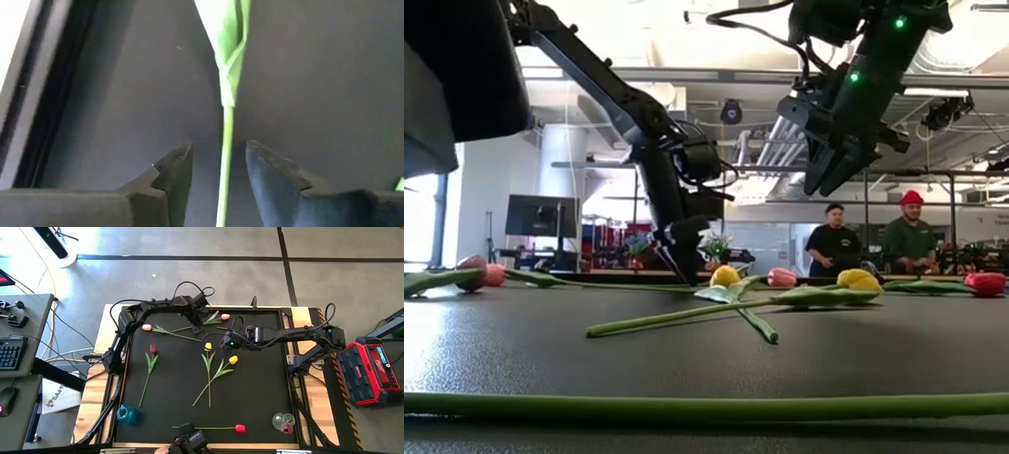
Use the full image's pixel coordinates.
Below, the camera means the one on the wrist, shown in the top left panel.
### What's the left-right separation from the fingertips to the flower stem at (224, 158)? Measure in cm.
right by 0.1 cm

